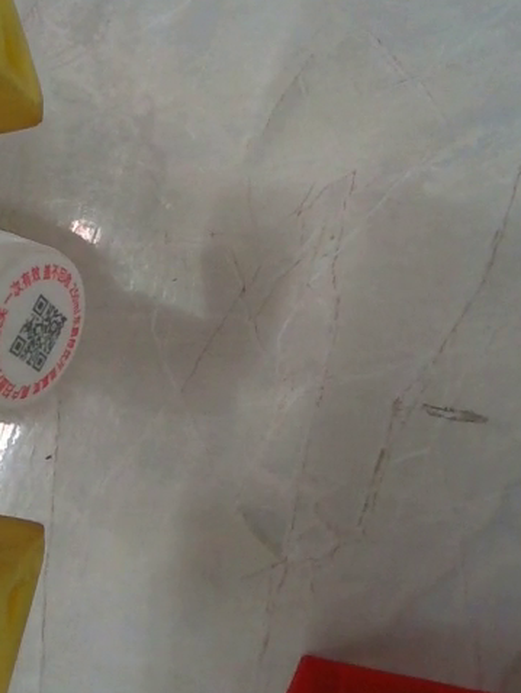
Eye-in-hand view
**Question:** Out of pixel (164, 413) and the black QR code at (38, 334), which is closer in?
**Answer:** The black QR code at (38, 334)

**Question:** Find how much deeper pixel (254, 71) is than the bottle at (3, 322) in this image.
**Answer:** Approx. 0.036 meters

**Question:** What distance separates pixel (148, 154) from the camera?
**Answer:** Approx. 0.128 meters

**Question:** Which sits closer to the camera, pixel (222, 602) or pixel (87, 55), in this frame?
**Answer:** Pixel (222, 602)

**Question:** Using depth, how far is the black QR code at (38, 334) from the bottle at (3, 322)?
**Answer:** Approx. 0.009 meters

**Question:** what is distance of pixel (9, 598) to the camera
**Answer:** Approx. 0.076 meters

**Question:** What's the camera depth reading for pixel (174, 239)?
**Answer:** Approx. 0.123 meters

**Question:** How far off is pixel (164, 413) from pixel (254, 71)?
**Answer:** Approx. 0.078 meters

